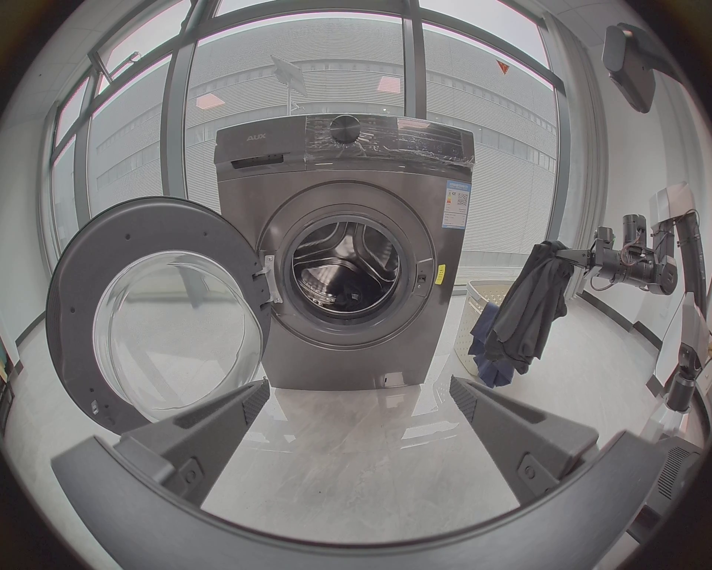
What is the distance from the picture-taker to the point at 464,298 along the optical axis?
4.307ft

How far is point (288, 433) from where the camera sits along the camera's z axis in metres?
0.502

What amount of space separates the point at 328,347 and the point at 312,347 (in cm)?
4.6

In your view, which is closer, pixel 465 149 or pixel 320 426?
pixel 465 149

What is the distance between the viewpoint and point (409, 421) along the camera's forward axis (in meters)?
0.550

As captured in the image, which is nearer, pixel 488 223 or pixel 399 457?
pixel 399 457

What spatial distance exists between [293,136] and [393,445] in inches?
33.02

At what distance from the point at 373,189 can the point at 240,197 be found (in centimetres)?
29.2

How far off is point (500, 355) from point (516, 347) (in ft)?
0.192

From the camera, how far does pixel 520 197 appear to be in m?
1.110

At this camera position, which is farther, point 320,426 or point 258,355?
point 320,426

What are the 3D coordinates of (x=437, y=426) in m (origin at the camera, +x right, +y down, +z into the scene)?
(0.275, 0.476, 0.522)

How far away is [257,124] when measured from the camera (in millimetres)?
298

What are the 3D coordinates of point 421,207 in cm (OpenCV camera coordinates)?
(14.4, -16.8, 39.3)

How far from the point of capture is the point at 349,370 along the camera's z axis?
0.600 metres

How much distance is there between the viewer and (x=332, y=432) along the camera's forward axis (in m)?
0.517

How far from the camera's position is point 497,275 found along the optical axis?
1422mm

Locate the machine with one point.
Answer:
(348, 254)
